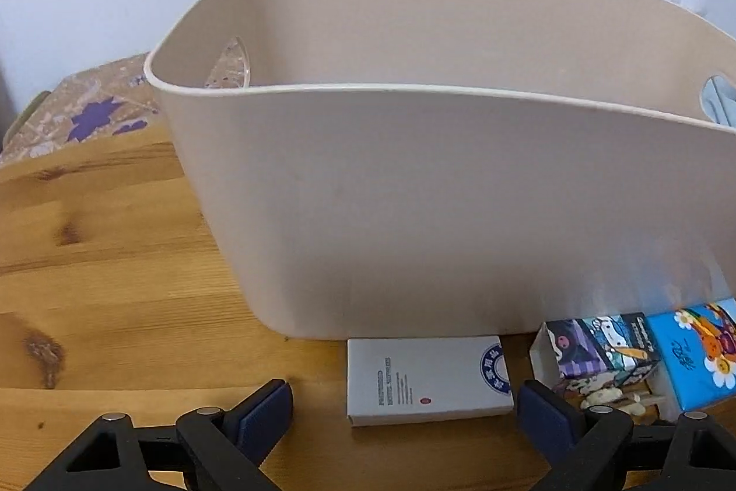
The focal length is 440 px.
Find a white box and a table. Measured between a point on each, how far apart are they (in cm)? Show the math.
White box: at (425, 382), depth ≈ 15.4 cm
Table: at (87, 263), depth ≈ 19.7 cm
Offset in the image plane ≈ 19.3 cm
Depth offset = 19.7 − 15.4 = 4.3 cm
Distance = √(offset in the image plane² + depth offset²) = √(19.3² + 4.3²) = 19.8 cm
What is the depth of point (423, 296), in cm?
14.1
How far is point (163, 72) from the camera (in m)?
0.096
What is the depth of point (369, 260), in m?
0.123
